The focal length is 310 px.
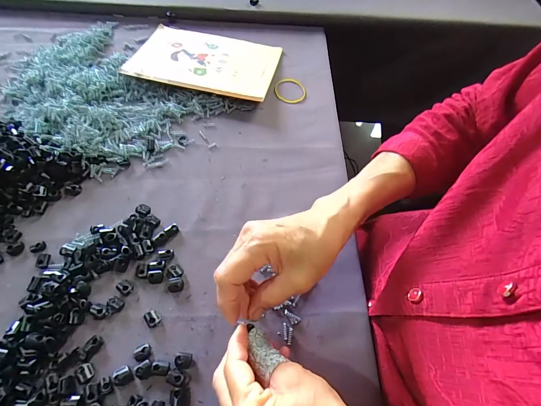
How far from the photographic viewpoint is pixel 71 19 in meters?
0.518

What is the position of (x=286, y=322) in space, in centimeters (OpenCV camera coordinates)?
(1.5, 11.7, 30.0)

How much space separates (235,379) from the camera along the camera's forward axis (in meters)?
0.210

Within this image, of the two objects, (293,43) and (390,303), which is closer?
(390,303)

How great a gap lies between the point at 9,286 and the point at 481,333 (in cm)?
41.6

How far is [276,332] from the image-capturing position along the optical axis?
0.297 metres

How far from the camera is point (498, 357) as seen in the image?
0.656 feet

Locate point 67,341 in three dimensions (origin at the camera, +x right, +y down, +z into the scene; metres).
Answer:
(-0.187, 0.127, 0.283)

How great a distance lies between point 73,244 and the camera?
0.325m

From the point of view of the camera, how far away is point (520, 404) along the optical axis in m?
0.178

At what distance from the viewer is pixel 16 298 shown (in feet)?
0.976

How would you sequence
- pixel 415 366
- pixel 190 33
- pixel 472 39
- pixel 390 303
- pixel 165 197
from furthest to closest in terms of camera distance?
pixel 472 39 → pixel 190 33 → pixel 165 197 → pixel 390 303 → pixel 415 366

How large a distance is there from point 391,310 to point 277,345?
0.110 m

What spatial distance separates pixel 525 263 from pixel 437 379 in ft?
0.338

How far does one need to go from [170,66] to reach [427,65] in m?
0.477

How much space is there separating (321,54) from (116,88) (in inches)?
12.72

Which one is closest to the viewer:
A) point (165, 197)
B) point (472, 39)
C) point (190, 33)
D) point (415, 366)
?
point (415, 366)

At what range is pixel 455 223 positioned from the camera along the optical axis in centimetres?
24.5

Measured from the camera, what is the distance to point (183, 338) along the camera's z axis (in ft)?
0.953

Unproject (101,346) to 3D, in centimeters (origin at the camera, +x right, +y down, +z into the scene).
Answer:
(-15.4, 13.1, 28.2)

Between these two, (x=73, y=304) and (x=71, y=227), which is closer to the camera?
(x=73, y=304)

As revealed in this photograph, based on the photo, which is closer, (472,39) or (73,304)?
(73,304)

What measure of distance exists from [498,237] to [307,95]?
0.325 m
